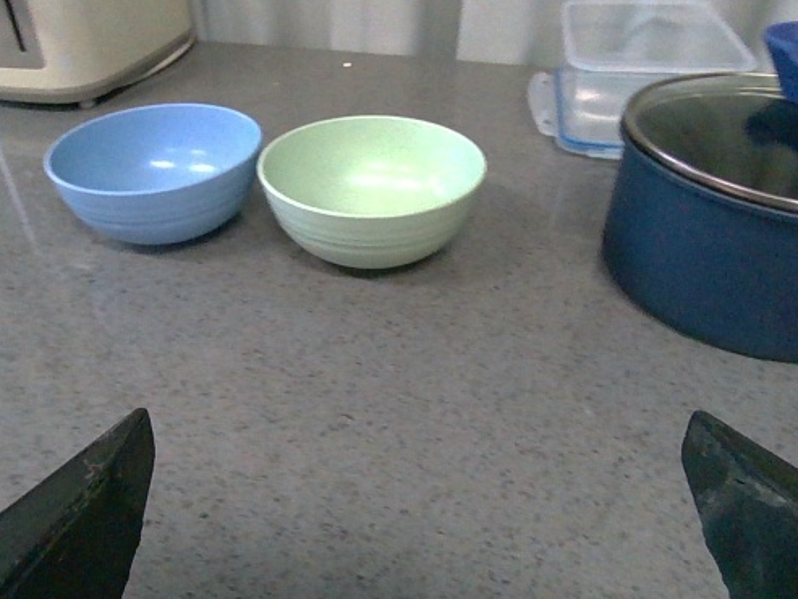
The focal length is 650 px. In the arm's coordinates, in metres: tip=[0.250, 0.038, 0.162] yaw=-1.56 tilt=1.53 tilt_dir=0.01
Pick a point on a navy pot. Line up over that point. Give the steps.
Navy pot: pixel (763, 279)
Spot straight below the gripper: below the image
Gap right in the image ≈ 0.172 m
Gap up in the image ≈ 0.170 m
Image right, in the arm's axes = (cos(yaw), sin(yaw)) = (cos(-1.56), sin(-1.56)) = (0.011, -1.000)
Image up, in the arm's axes = (-sin(yaw), cos(yaw)) = (1.000, 0.011)
Move = gap right × image right + gap up × image up = 0.172 × (0.011, -1.000) + 0.170 × (1.000, 0.011) = (0.172, -0.170) m
Target = tip + move = (0.250, 0.038) + (0.172, -0.170) = (0.422, -0.132) m
Distance to move = √(0.172² + (-0.170)²) = 0.242 m
Already lined up (within 0.02 m)? 0.242 ≥ 0.02, so no
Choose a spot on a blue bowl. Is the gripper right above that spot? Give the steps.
Blue bowl: pixel (154, 174)
Spot straight below the gripper: below the image
Gap right in the image ≈ -0.152 m
Gap up in the image ≈ 0.350 m
Image right, in the arm's axes = (cos(yaw), sin(yaw)) = (cos(-1.56), sin(-1.56)) = (0.011, -1.000)
Image up, in the arm's axes = (-sin(yaw), cos(yaw)) = (1.000, 0.011)
Move = gap right × image right + gap up × image up = -0.152 × (0.011, -1.000) + 0.350 × (1.000, 0.011) = (0.348, 0.156) m
Target = tip + move = (0.250, 0.038) + (0.348, 0.156) = (0.598, 0.194) m
Distance to move = √(0.348² + 0.156²) = 0.381 m
Lined up (within 0.02 m)? 0.381 ≥ 0.02, so no
